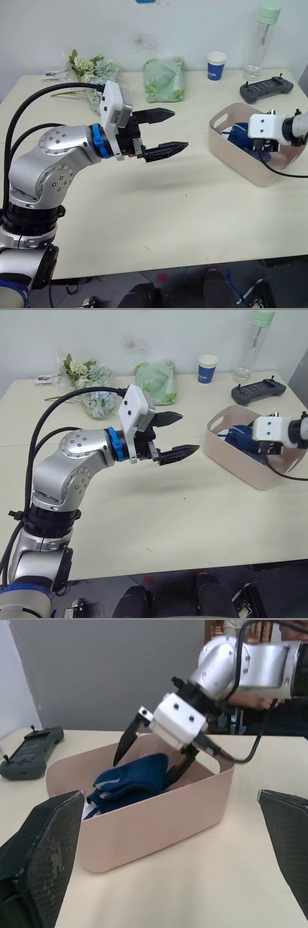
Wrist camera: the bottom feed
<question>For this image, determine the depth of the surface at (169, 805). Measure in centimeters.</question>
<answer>30.4 cm</answer>
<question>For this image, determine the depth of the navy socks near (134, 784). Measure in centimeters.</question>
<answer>32.8 cm</answer>
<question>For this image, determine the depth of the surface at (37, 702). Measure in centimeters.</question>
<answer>82.5 cm</answer>
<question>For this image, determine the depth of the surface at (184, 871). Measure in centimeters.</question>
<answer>30.5 cm</answer>
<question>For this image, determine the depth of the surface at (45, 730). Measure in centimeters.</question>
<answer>65.4 cm</answer>
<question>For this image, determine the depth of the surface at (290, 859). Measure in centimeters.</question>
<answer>8.2 cm</answer>
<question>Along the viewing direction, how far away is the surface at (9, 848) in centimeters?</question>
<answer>6.1 cm</answer>
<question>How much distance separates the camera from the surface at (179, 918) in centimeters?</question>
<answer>25.9 cm</answer>
